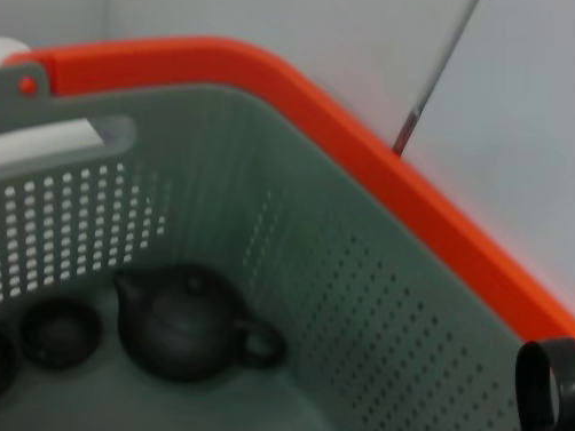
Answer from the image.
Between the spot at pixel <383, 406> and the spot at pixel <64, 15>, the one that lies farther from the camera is the spot at pixel <64, 15>.
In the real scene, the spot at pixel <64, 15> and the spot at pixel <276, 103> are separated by 44.2 centimeters, point to point.
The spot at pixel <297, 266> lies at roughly 41.6 centimeters from the camera.
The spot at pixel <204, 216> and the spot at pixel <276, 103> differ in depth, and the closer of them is the spot at pixel <276, 103>.
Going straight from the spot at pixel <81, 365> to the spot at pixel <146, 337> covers 4.8 centimeters.
